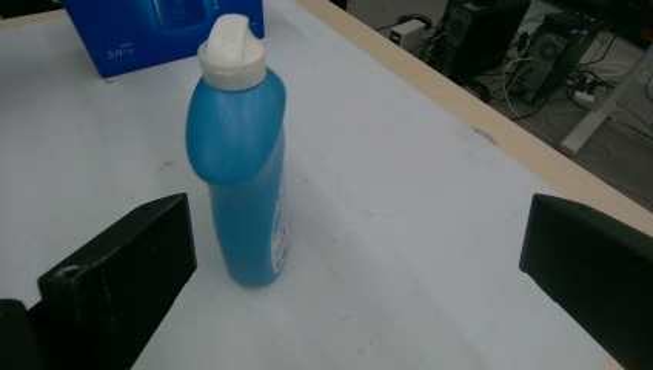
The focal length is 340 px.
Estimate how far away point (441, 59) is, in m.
1.620
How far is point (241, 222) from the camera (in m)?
0.210
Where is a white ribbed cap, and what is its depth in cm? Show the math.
Position in the image: (231, 53)
Opposite edges: (201, 60), (262, 45)
Size in pixels = √((262 − 201)² + (60 − 45)²) = 63 px
Real size ≈ 3.2 cm
Depth = focal length × real size / size in pixels = 340 × 3.2 / 63 = 17.3 cm
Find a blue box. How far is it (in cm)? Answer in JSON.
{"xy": [139, 34], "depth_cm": 44.1}
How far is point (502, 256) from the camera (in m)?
0.315
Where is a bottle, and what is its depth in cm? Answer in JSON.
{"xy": [234, 125], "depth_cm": 16.8}
